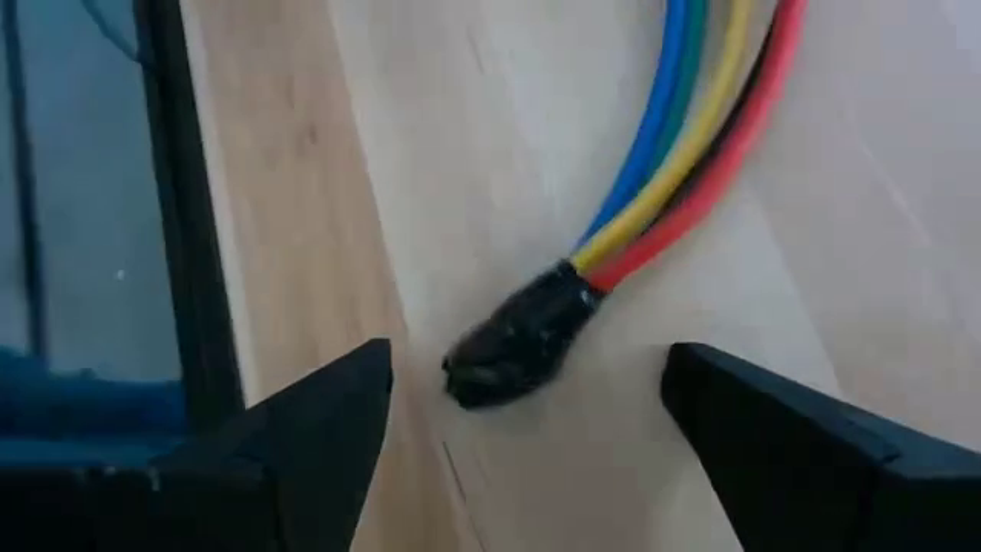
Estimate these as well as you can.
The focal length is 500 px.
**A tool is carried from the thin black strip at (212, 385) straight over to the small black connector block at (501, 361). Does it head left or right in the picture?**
right

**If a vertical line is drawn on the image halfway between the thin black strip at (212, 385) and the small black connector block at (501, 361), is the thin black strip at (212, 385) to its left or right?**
left

